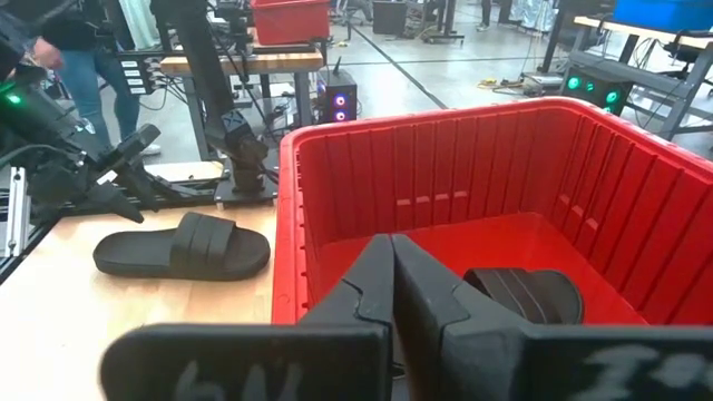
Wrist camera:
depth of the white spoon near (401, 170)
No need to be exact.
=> I can't find the white spoon in this picture.
Which object, point (490, 279) or point (275, 282), has more distance to the camera?
=> point (490, 279)
